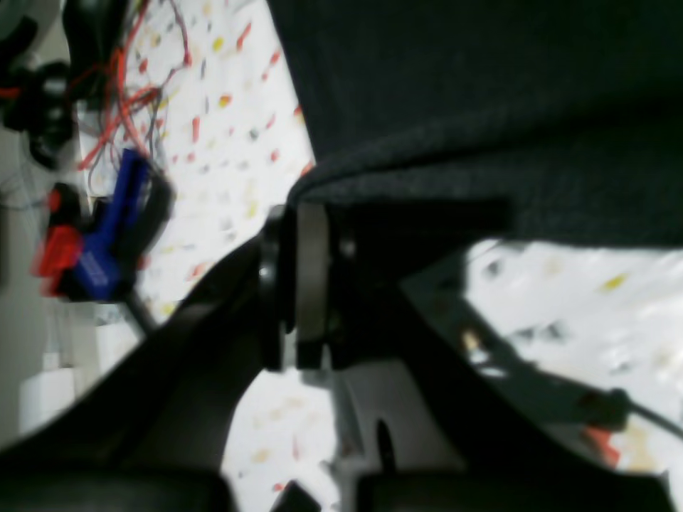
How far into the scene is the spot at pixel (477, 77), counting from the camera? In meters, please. 0.177 m
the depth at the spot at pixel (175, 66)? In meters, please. 0.305 m
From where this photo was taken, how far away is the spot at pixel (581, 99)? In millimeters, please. 151 mm
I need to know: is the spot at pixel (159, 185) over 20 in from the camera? No
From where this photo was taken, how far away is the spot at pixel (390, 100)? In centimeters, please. 20.0 cm
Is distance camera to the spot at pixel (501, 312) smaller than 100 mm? No
